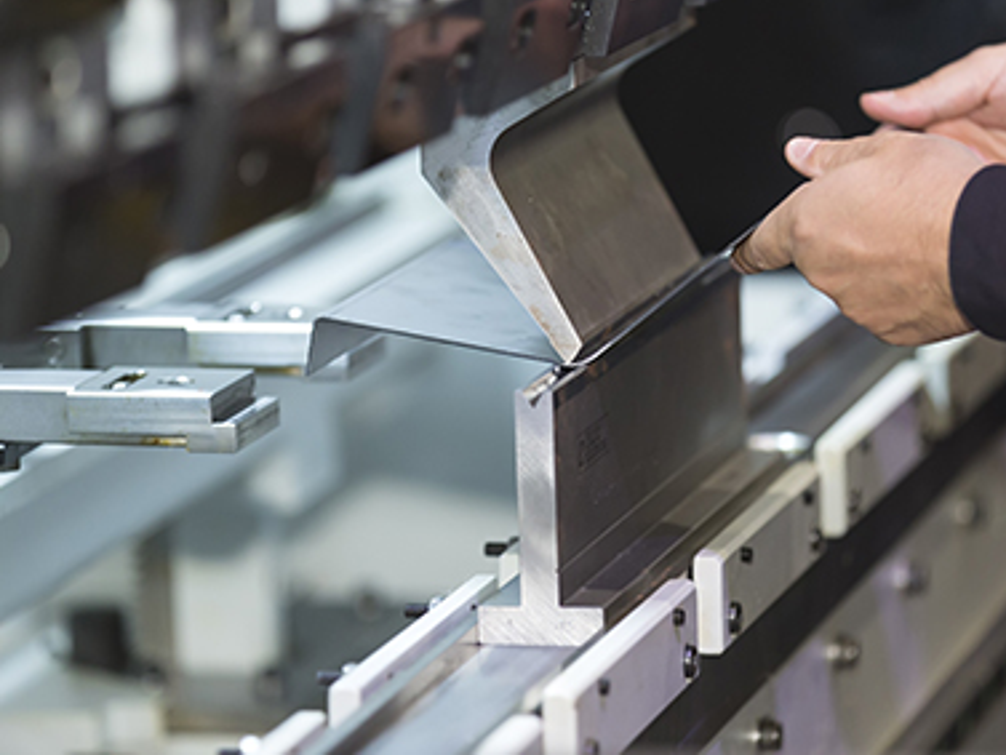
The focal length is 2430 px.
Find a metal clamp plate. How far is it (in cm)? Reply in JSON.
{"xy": [756, 558], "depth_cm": 97.9}
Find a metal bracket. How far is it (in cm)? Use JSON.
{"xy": [188, 340], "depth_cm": 102.5}
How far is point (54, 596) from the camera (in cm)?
105.6
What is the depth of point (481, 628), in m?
0.92
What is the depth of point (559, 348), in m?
0.91
